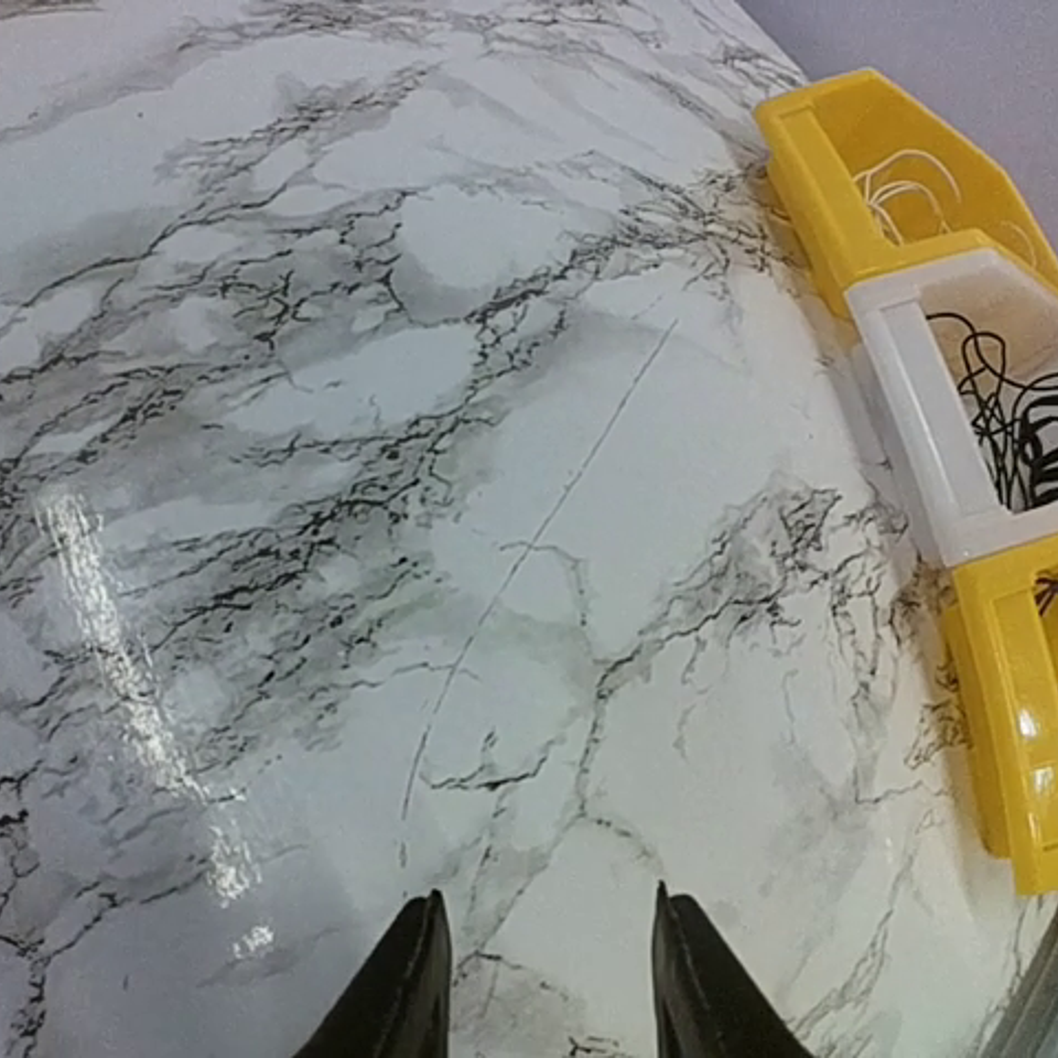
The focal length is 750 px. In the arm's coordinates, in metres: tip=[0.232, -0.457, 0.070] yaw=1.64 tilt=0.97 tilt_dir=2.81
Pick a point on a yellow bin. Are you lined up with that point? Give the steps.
Yellow bin: at (1019, 655)
Where the gripper would land if it went straight down: (414, 908)
Offset right in the picture ≈ 0.193 m
Offset up in the picture ≈ 0.064 m
Picture right, in the arm's axes = (cos(yaw), sin(yaw)) = (cos(1.64), sin(1.64)) = (-0.069, 0.998)
Picture up, in the arm's axes = (-sin(yaw), cos(yaw)) = (-0.998, -0.069)
Move = offset right · picture right + offset up · picture up = 0.193 · (-0.069, 0.998) + 0.064 · (-0.998, -0.069) = (-0.077, 0.188) m
New position = tip + move = (0.232, -0.457) + (-0.077, 0.188) = (0.155, -0.269) m
Length of the move = √((-0.077)² + 0.188²) = 0.203 m
Lined up (within 0.02 m)? 0.203 ≥ 0.02, so no
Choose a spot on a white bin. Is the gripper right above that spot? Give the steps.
White bin: at (907, 373)
Where the gripper would land if it went straight down: (414, 908)
Offset right in the picture ≈ 0.168 m
Offset up in the picture ≈ 0.173 m
Picture right, in the arm's axes = (cos(yaw), sin(yaw)) = (cos(1.64), sin(1.64)) = (-0.069, 0.998)
Picture up, in the arm's axes = (-sin(yaw), cos(yaw)) = (-0.998, -0.069)
Move = offset right · picture right + offset up · picture up = 0.168 · (-0.069, 0.998) + 0.173 · (-0.998, -0.069) = (-0.184, 0.156) m
New position = tip + move = (0.232, -0.457) + (-0.184, 0.156) = (0.048, -0.301) m
Length of the move = √((-0.184)² + 0.156²) = 0.241 m
Lined up (within 0.02 m)? 0.241 ≥ 0.02, so no
